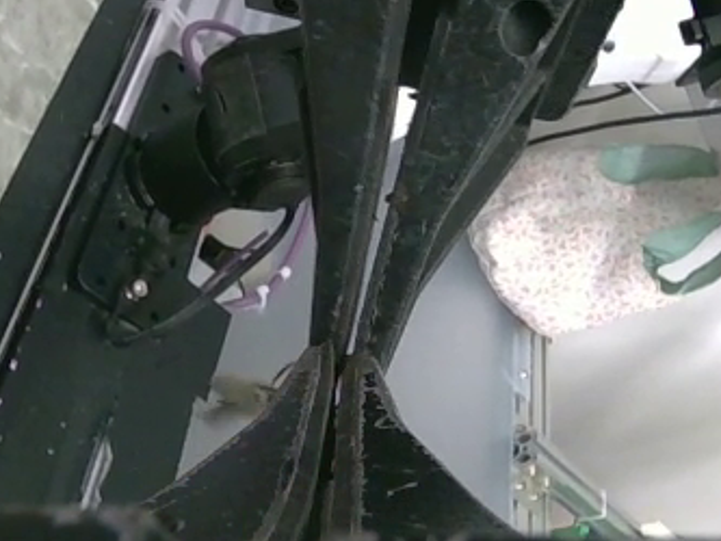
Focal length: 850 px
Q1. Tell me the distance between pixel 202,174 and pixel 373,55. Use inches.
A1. Approximately 14.7 in

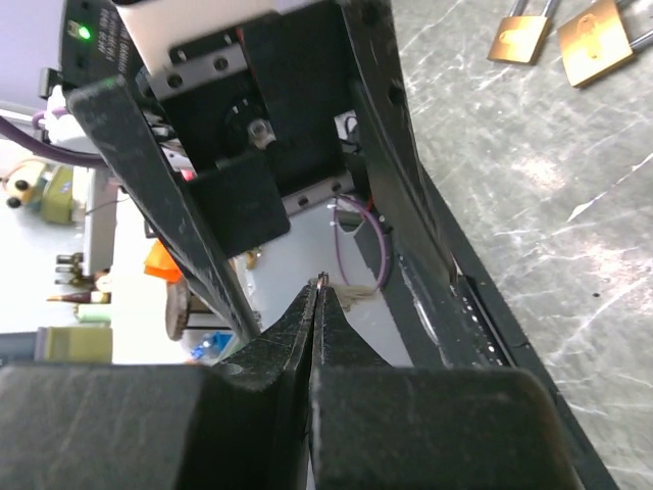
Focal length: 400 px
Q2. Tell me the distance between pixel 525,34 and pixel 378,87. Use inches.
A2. Approximately 14.1 in

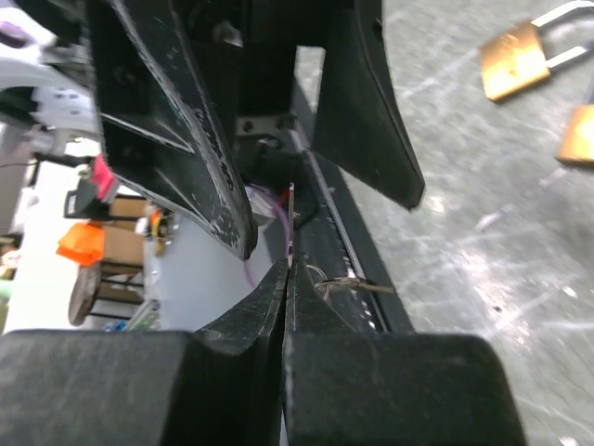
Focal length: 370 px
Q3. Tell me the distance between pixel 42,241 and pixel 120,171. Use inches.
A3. Approximately 105.0 in

